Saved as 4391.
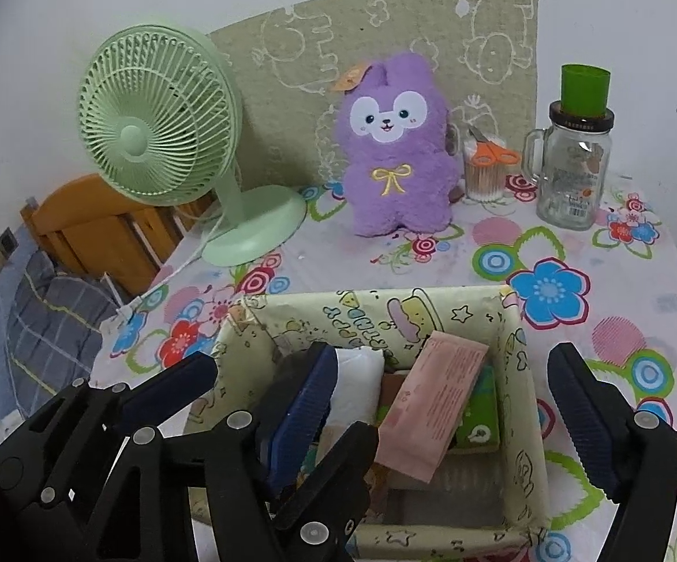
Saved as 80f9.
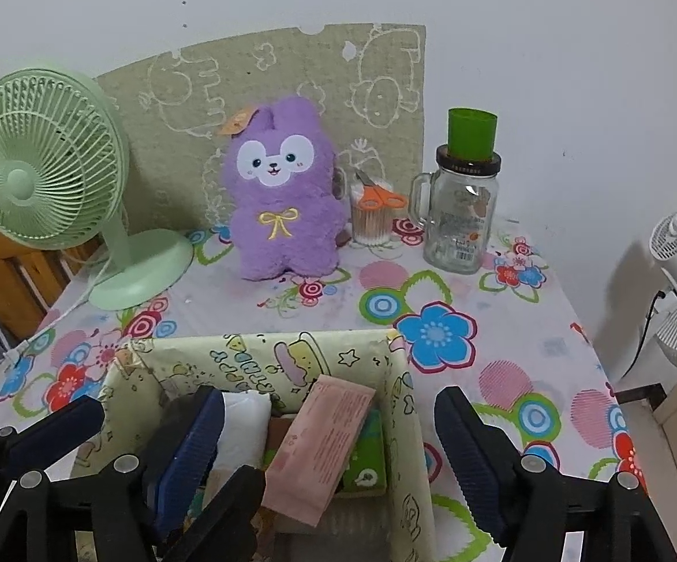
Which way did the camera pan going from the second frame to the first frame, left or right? left
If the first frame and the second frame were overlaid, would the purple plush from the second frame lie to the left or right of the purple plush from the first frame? left
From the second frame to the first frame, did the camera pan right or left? left
